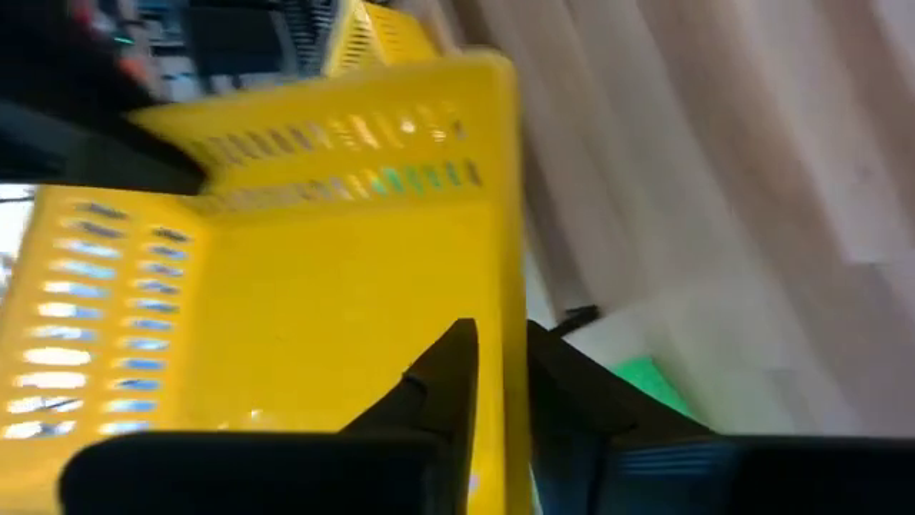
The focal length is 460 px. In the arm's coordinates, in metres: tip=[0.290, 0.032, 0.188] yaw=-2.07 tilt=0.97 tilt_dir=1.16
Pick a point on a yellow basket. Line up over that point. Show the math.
Yellow basket: at (230, 309)
Going straight down, the gripper lands at: (841, 200)
Error right in the image ≈ -0.105 m
Error up in the image ≈ -0.025 m
Image right, in the arm's axes = (cos(yaw), sin(yaw)) = (cos(-2.07), sin(-2.07)) = (-0.479, -0.878)
Image up, in the arm's axes = (-sin(yaw), cos(yaw)) = (0.878, -0.479)
Move = error right × image right + error up × image up = -0.105 × (-0.479, -0.878) + (-0.025) × (0.878, -0.479) = (0.028, 0.104) m
Goal = tip + move = (0.290, 0.032) + (0.028, 0.104) = (0.318, 0.136) m
Length of the move = √(0.028² + 0.104²) = 0.108 m
Lined up before moving (within 0.02 m)? 0.108 ≥ 0.02, so no
